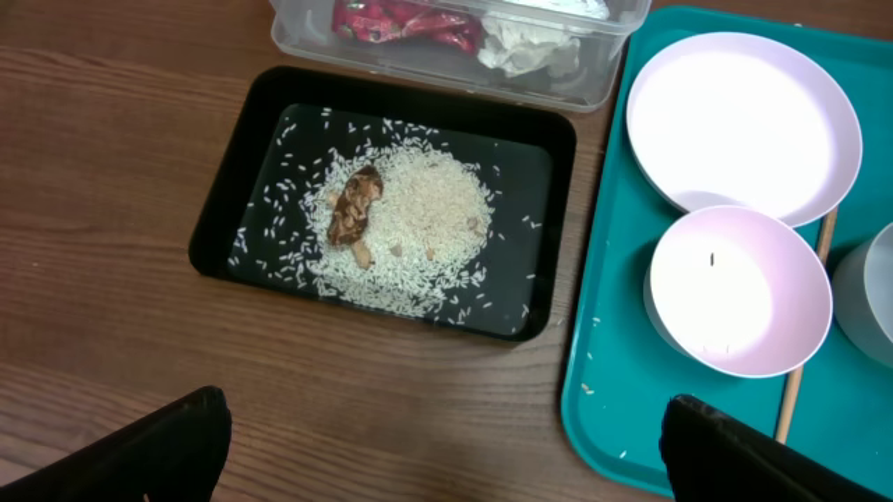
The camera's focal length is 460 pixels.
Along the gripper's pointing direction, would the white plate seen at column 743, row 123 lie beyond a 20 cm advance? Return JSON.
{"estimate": true}

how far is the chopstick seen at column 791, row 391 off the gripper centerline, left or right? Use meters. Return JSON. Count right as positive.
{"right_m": 0.250}

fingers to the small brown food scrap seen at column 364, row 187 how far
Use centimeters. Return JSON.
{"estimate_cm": 29.3}

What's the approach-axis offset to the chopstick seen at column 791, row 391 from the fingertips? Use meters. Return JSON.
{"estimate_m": 0.178}

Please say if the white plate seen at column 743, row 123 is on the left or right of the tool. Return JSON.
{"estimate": "right"}

